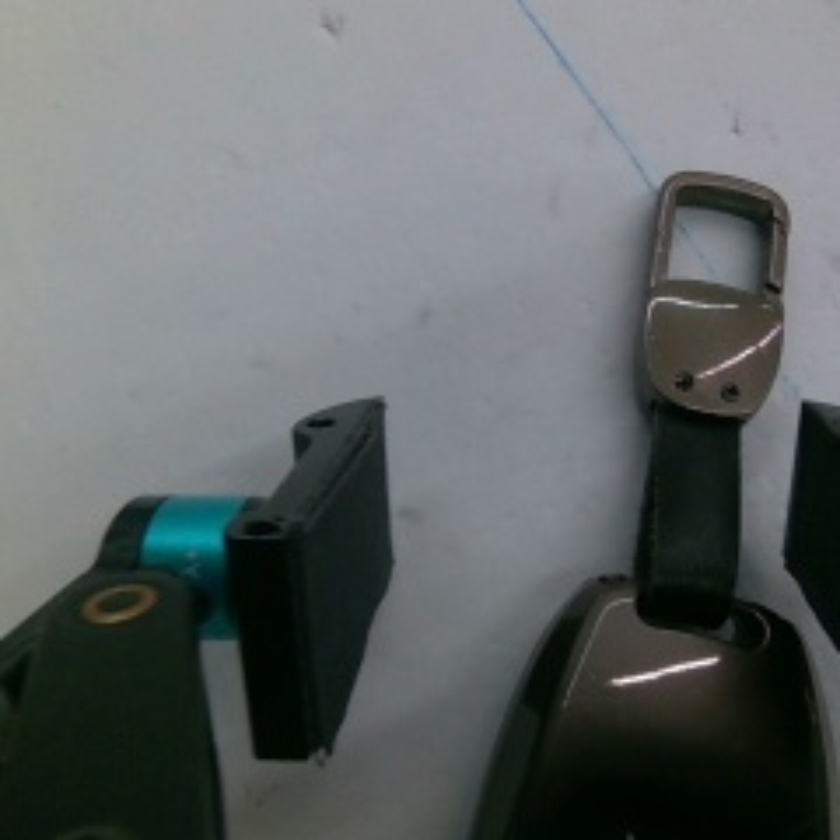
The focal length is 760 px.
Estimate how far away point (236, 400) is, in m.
0.11
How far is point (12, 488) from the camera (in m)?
0.11
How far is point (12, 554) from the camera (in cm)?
10.5
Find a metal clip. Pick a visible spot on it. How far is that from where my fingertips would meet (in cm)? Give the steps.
Where the fingertips would meet: pixel (583, 470), depth ≈ 11.4 cm
Metal clip: pixel (715, 323), depth ≈ 11.1 cm
Ahead = object depth − fingertip depth = 11.1 − 11.4 = -0.3 cm
Right of the fingertips ≈ 1.9 cm
Down from the fingertips ≈ -2.2 cm
Straight-line distance = √(ahead² + right² + down²) = √((-0.3)² + 1.9² + (-2.2)²) = 2.9 cm
